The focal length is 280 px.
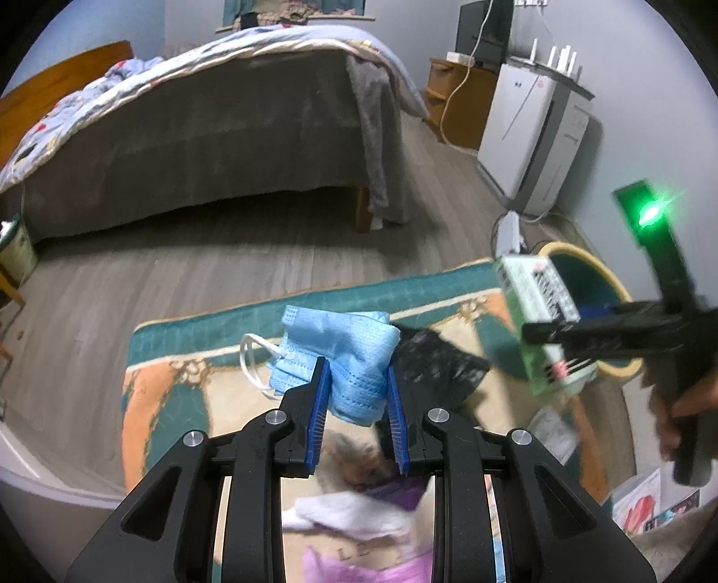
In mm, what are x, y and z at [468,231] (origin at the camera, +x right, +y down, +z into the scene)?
(342, -204, 807)

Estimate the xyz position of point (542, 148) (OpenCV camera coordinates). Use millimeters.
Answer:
(640, -517, 706)

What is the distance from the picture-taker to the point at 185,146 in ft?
1.66

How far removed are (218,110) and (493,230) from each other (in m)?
0.87

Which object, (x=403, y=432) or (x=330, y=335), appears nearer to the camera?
(x=403, y=432)

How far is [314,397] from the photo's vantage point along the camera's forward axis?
0.292 feet

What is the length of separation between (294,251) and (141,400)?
0.53m

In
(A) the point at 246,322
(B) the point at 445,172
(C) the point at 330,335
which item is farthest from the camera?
(B) the point at 445,172

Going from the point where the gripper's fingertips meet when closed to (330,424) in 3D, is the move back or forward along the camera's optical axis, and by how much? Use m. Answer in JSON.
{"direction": "forward", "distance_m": 0.102}

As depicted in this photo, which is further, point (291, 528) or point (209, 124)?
point (209, 124)

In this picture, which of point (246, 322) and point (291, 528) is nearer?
point (291, 528)

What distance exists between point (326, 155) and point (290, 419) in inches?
23.88

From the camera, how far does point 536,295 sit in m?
0.20

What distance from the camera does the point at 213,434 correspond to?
0.689ft

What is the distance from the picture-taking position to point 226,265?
64.3 cm

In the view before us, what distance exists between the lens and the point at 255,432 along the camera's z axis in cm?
6.8

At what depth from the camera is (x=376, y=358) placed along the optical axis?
0.12 metres

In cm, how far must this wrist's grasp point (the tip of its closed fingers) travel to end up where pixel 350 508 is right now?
12.0

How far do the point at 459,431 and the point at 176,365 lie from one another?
28.1 cm

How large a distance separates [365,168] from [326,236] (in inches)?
8.65

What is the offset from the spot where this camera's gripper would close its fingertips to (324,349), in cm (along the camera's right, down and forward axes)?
(-1.8, -0.8, 1.0)

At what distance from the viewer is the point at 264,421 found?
7.3 cm

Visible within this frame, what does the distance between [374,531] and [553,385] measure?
0.568 ft

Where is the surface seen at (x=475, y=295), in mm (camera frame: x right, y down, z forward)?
(144, -1, 323)

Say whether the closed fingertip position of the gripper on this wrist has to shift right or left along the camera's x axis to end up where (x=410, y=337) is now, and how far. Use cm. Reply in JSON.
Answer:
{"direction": "right", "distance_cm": 4.6}

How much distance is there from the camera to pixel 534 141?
0.70 m

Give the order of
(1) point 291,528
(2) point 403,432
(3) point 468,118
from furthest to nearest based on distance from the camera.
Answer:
(3) point 468,118
(1) point 291,528
(2) point 403,432
